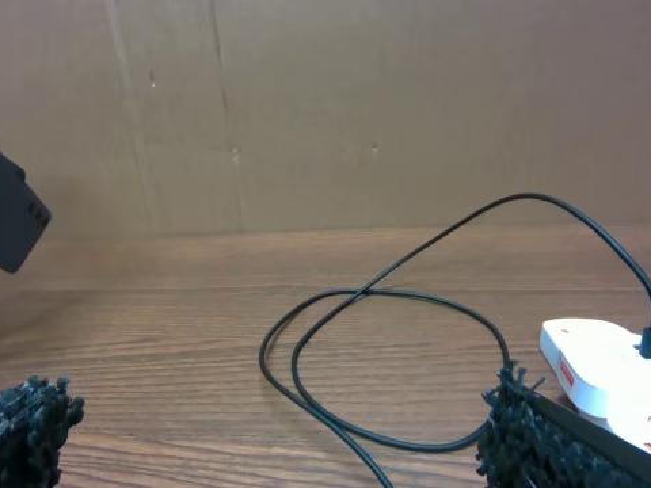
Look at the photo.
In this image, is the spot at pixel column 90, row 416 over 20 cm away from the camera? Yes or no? yes
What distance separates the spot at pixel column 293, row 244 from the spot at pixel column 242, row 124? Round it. approximately 18 cm
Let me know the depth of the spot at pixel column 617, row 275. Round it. approximately 49 cm
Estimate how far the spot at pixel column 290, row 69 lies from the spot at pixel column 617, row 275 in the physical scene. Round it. approximately 44 cm
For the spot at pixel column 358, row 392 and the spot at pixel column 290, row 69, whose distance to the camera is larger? the spot at pixel column 290, row 69
